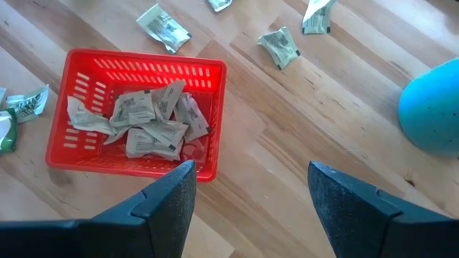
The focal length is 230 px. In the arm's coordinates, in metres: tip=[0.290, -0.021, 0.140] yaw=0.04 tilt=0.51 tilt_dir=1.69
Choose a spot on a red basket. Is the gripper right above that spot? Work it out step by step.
Red basket: at (104, 74)
Going straight down, the gripper lands at: (249, 166)
Offset right in the picture ≈ -0.158 m
Offset up in the picture ≈ 0.101 m
Picture right, in the arm's axes = (cos(yaw), sin(yaw)) = (cos(0.04), sin(0.04)) = (0.999, 0.040)
Picture up, in the arm's axes = (-sin(yaw), cos(yaw)) = (-0.040, 0.999)
Move = offset right * picture right + offset up * picture up = -0.158 * (0.999, 0.040) + 0.101 * (-0.040, 0.999) = (-0.162, 0.095) m
New position = tip + move = (0.290, -0.021) + (-0.162, 0.095) = (0.128, 0.074) m
Length of the move = sqrt((-0.162)^2 + 0.095^2) = 0.188 m
Lined up (within 0.02 m)? 0.188 >= 0.02, so no
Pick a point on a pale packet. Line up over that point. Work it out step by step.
Pale packet: at (134, 111)
Going straight down, the gripper lands at: (249, 166)
Offset right in the picture ≈ -0.125 m
Offset up in the picture ≈ 0.060 m
Picture right, in the arm's axes = (cos(yaw), sin(yaw)) = (cos(0.04), sin(0.04)) = (0.999, 0.040)
Picture up, in the arm's axes = (-sin(yaw), cos(yaw)) = (-0.040, 0.999)
Move = offset right * picture right + offset up * picture up = -0.125 * (0.999, 0.040) + 0.060 * (-0.040, 0.999) = (-0.127, 0.055) m
New position = tip + move = (0.290, -0.021) + (-0.127, 0.055) = (0.163, 0.034) m
Length of the move = sqrt((-0.127)^2 + 0.055^2) = 0.138 m
Lined up already (within 0.02 m)? 0.138 >= 0.02, so no
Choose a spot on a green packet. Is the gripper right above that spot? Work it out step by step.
Green packet: at (8, 122)
Going straight down, the gripper lands at: (249, 166)
Offset right in the picture ≈ -0.272 m
Offset up in the picture ≈ 0.050 m
Picture right, in the arm's axes = (cos(yaw), sin(yaw)) = (cos(0.04), sin(0.04)) = (0.999, 0.040)
Picture up, in the arm's axes = (-sin(yaw), cos(yaw)) = (-0.040, 0.999)
Move = offset right * picture right + offset up * picture up = -0.272 * (0.999, 0.040) + 0.050 * (-0.040, 0.999) = (-0.274, 0.039) m
New position = tip + move = (0.290, -0.021) + (-0.274, 0.039) = (0.016, 0.018) m
Length of the move = sqrt((-0.274)^2 + 0.039^2) = 0.277 m
Lined up (within 0.02 m)? 0.277 >= 0.02, so no
